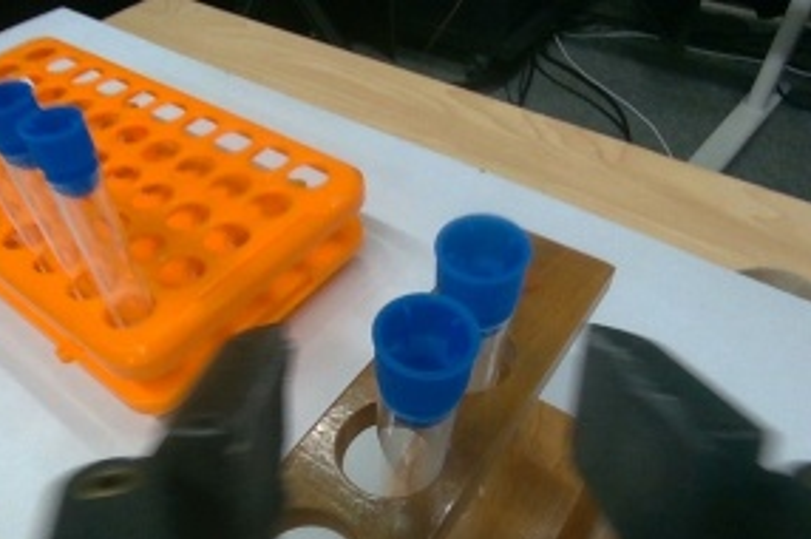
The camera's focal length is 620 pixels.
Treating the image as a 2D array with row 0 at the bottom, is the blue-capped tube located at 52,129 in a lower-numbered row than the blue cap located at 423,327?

no

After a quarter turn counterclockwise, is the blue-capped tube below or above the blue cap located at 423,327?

below

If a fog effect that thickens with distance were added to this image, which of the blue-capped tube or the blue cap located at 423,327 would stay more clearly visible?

the blue cap

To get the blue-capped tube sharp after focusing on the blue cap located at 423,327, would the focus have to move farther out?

yes

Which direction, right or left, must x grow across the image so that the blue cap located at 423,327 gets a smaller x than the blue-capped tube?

left

